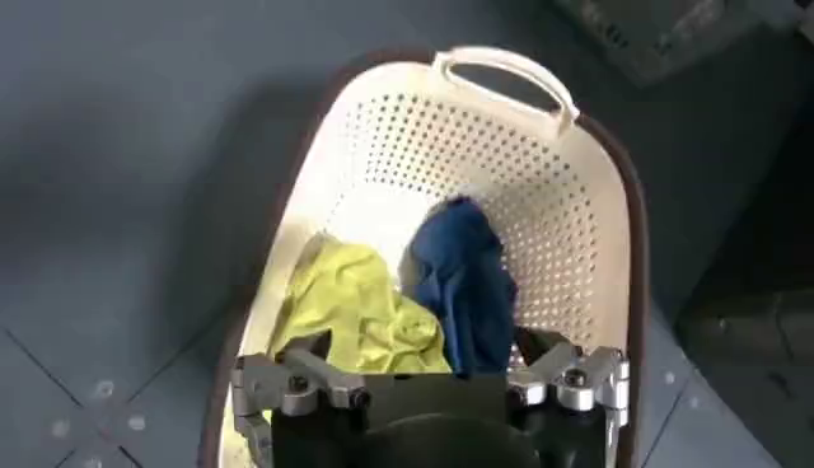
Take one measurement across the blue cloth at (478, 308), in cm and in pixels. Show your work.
True span: about 19.0 cm
Edge pixels: (423, 220), (509, 357)
Span in pixels = sqrt((509 - 423)^2 + (357 - 220)^2) = 162 px
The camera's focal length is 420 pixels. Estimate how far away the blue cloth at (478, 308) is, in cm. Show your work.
Distance from the camera = focal length * true span / span in pixels = 420 * 19.0 / 162 = 49.3 cm
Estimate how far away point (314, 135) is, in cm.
33.9
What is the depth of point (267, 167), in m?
0.514
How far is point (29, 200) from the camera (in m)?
0.442
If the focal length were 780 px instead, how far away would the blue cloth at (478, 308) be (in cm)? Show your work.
Distance from the camera = focal length * true span / span in pixels = 780 * 19.0 / 162 = 91.5 cm
